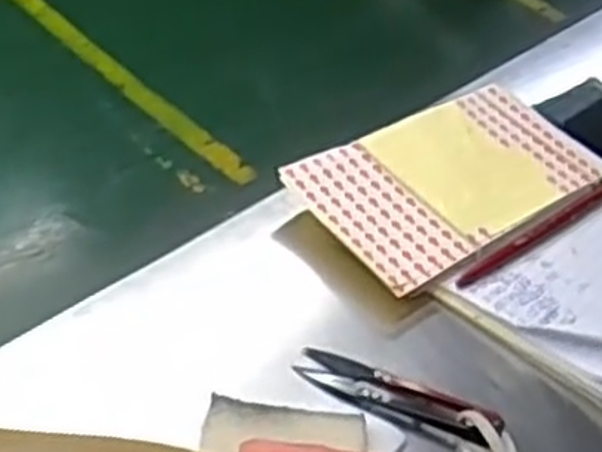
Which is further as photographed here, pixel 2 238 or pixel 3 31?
pixel 3 31

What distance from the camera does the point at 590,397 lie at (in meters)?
0.512

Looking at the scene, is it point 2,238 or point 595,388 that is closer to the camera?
point 595,388

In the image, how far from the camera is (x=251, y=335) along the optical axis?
52.6 cm

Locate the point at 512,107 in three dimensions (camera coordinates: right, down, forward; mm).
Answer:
(137, -77, 661)

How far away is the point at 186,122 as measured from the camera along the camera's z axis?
682 mm

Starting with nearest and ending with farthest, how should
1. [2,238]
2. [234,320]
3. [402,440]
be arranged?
[402,440] < [234,320] < [2,238]

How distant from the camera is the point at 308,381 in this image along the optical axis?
0.504 meters

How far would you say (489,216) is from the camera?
22.88 inches

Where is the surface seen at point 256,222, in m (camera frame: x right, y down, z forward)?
(-0.026, -0.002, 0.591)

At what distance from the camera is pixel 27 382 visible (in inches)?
18.90

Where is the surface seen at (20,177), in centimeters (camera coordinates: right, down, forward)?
(-17.2, -3.0, 63.1)

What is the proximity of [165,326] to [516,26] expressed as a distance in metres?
0.464

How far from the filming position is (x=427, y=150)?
24.25 inches

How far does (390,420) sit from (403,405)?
12 mm

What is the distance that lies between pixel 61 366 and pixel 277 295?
120 millimetres

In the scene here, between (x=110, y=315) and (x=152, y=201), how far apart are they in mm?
117

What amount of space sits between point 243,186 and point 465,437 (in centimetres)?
23.3

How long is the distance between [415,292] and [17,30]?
370 millimetres

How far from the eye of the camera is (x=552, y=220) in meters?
0.589

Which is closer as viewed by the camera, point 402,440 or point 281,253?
point 402,440

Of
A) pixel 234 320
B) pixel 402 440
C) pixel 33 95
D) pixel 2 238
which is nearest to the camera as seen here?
pixel 402 440

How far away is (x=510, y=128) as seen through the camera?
0.648 m
